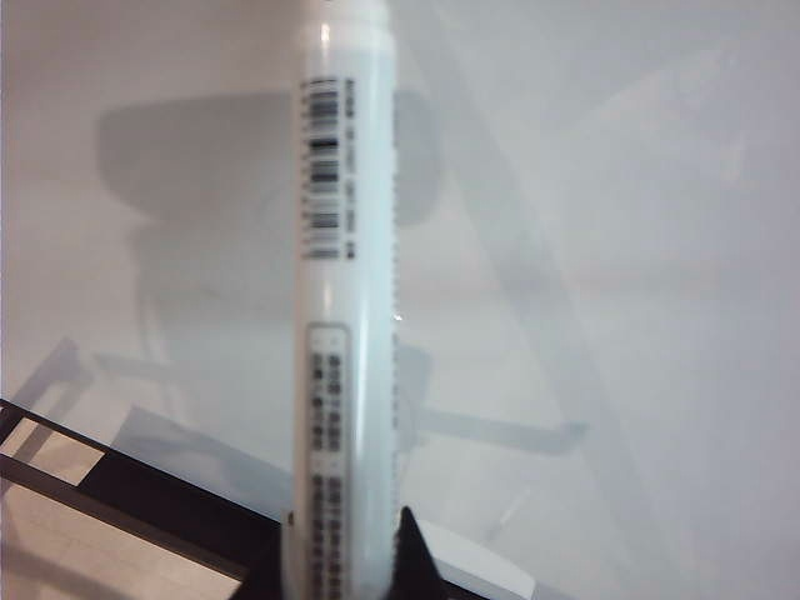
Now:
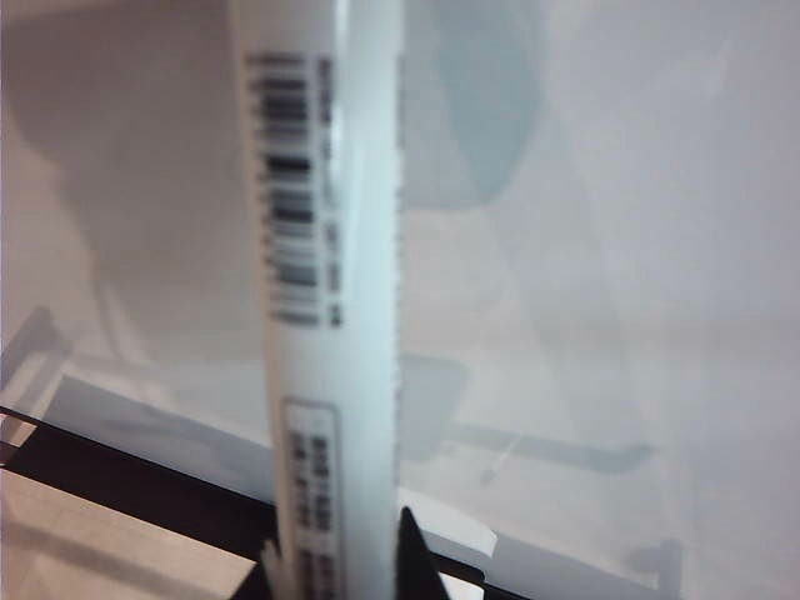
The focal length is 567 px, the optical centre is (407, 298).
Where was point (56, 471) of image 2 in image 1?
[116, 494]
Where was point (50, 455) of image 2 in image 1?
[111, 478]
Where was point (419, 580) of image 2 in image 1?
on the gripper
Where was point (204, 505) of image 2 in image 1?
[254, 534]
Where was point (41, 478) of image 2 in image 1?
[102, 499]
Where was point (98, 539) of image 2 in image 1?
[104, 573]
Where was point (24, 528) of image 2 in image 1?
[31, 557]
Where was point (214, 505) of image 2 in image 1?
[263, 534]
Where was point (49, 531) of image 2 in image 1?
[56, 562]
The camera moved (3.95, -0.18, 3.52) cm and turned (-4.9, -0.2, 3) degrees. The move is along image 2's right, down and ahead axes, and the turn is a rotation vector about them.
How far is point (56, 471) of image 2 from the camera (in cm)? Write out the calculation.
In image 1: (116, 494)
Lens distortion: small
Corrected for the turn = (116, 494) rotated by (4.9, 0.2, -3) degrees = (135, 455)
Parallax in x = 135 − 56 = 79 px
Pixels from centre = 135 − 407 = -272 px
Depth = (focal length × move right − pixels from centre × move ahead) ÷ parallax = (567 × 3.95 − (-272) × 3.52) ÷ 79 = (2239.65 − (-957.44)) ÷ 79 = 3197.09 ÷ 79 = 40.5 cm
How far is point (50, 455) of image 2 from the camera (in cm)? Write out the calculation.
In image 1: (111, 478)
Lens distortion: small
Corrected for the turn = (111, 478) rotated by (4.9, 0.2, -3) degrees = (129, 440)
Parallax in x = 129 − 50 = 79 px
Pixels from centre = 129 − 407 = -278 px
Depth = (focal length × move right − pixels from centre × move ahead) ÷ parallax = (567 × 3.95 − (-278) × 3.52) ÷ 79 = (2239.65 − (-978.56)) ÷ 79 = 3218.21 ÷ 79 = 40.7 cm
